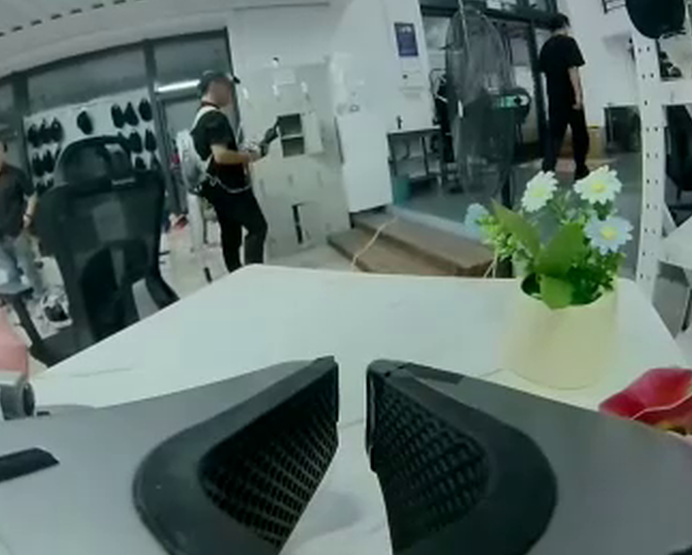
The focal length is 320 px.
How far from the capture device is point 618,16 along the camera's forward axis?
3774 millimetres

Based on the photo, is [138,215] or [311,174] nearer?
[138,215]

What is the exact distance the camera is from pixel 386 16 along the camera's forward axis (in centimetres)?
298.9

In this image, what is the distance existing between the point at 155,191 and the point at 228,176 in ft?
3.243

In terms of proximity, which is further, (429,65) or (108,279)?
(429,65)

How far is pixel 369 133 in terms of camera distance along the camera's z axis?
9.853 ft

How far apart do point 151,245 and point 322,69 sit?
99.85 inches

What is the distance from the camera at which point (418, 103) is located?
11.333 ft

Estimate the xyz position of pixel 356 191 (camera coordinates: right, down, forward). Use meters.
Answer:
(0.106, -0.848, 3.150)

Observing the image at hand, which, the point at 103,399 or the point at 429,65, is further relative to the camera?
the point at 429,65

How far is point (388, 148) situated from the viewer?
3121 mm

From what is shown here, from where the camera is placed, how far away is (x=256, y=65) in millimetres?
2790

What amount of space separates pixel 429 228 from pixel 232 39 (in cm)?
273.9

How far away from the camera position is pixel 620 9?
3.671 metres

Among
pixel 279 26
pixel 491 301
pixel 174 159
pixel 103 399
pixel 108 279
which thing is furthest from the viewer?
pixel 174 159

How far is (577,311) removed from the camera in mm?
227

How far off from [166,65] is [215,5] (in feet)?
2.829

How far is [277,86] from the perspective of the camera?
103.32 inches

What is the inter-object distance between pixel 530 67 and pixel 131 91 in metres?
5.776

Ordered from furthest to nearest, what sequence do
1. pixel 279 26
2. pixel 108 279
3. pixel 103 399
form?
pixel 279 26 > pixel 108 279 > pixel 103 399

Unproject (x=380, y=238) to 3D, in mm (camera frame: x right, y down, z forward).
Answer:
(293, -322, 2747)

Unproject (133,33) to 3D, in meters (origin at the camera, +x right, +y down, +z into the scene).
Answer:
(-2.280, -2.404, 2.410)

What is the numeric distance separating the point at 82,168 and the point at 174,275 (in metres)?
2.166
